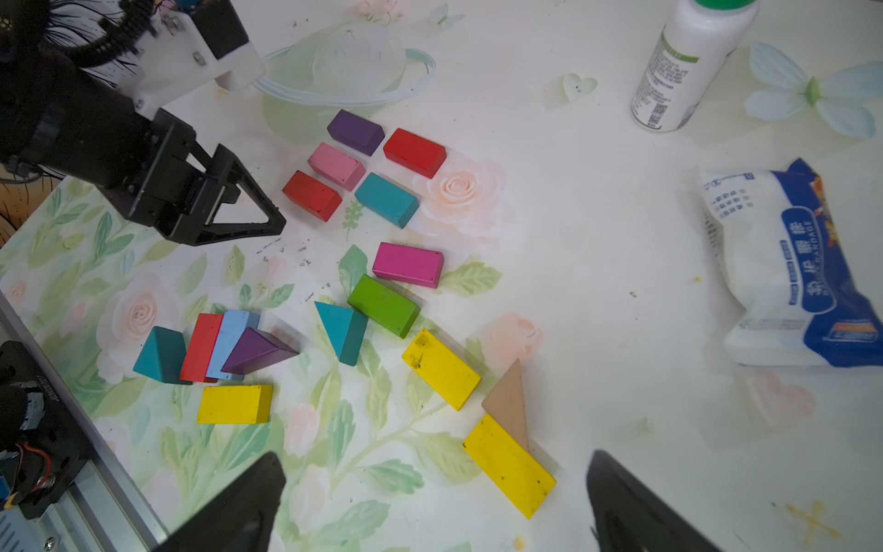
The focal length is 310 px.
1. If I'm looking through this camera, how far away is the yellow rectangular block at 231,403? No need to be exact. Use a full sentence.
Measured from the camera, the yellow rectangular block at 231,403 is 27 centimetres away.
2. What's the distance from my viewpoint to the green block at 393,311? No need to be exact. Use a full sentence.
The green block at 393,311 is at a depth of 26 centimetres.
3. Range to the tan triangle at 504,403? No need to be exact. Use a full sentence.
From where the picture was taken, the tan triangle at 504,403 is about 21 centimetres away.
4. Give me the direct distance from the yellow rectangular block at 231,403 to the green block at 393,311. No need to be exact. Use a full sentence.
distance from the yellow rectangular block at 231,403 to the green block at 393,311 is roughly 16 centimetres
